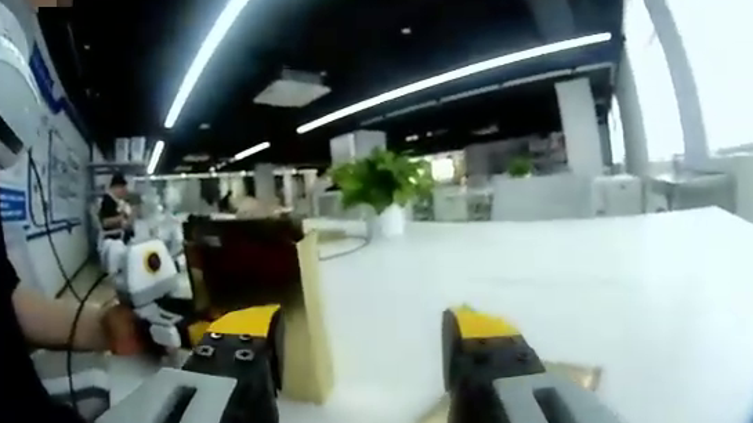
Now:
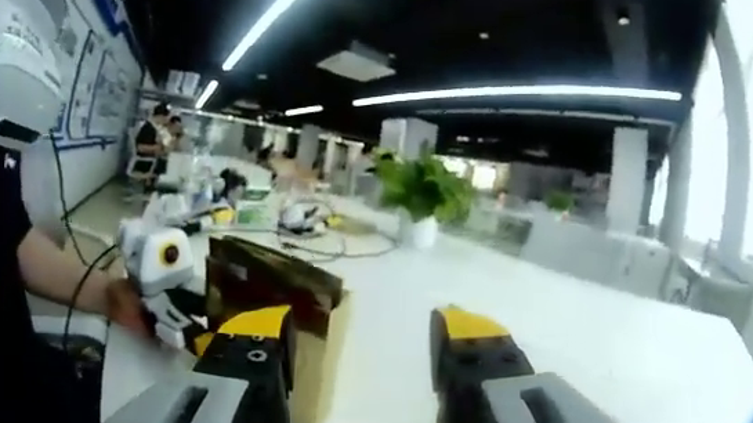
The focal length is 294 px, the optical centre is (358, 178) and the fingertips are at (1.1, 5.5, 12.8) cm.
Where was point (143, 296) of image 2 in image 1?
[134, 308]
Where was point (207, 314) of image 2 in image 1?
[197, 310]
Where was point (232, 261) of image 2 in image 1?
[207, 234]
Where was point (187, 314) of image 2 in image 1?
[178, 312]
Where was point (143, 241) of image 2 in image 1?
[125, 255]
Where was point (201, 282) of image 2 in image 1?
[186, 289]
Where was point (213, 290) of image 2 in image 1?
[196, 274]
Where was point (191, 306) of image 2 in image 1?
[181, 307]
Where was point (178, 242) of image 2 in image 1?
[159, 250]
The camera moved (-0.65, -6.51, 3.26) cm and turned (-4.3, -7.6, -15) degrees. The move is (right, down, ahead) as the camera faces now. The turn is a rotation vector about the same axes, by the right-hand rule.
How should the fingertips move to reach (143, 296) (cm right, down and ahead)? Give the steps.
Same point in image 1: (134, 308)
Lens distortion: too large to triangulate
Estimated depth ≈ 22.7 cm
Right of the camera ≈ -22.6 cm
Down from the camera ≈ 12.4 cm
From the fingertips = (right, down, depth) - fingertips = (-22.6, 12.4, 22.7) - (1.1, 5.5, 12.8) = (-23.7, 6.9, 9.9) cm
If I closed now, would that point be between the fingertips? no
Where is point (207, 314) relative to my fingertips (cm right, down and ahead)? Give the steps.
Same point in image 1: (197, 310)
Lens distortion: too large to triangulate
Estimated depth ≈ 22.6 cm
Right of the camera ≈ -14.0 cm
Down from the camera ≈ 12.7 cm
From the fingertips = (right, down, depth) - fingertips = (-14.0, 12.7, 22.6) - (1.1, 5.5, 12.8) = (-15.1, 7.2, 9.8) cm
If I closed now, would that point be between the fingertips? no
